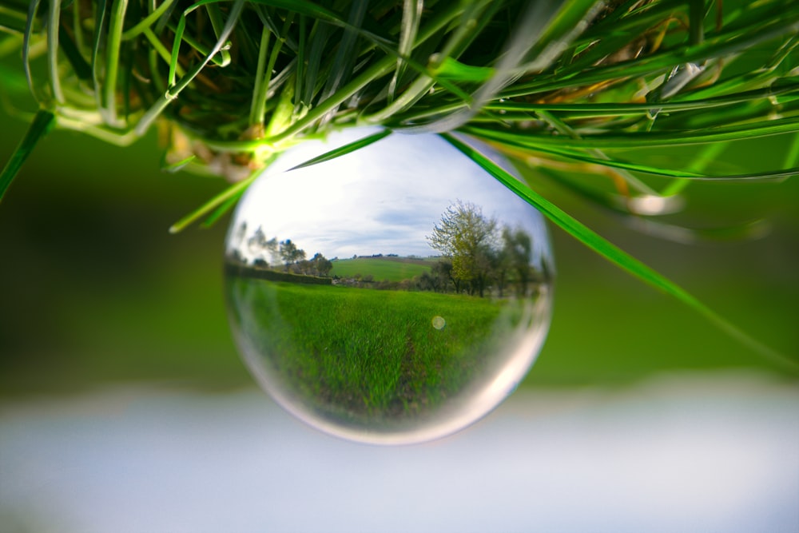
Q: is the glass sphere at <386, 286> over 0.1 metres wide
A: no
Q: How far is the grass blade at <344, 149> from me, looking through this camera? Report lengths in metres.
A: Looks like 0.164 metres.
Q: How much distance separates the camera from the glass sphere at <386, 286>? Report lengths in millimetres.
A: Looks like 167 millimetres.
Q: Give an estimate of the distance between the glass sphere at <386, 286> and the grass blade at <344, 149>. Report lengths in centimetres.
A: roughly 3.3 centimetres
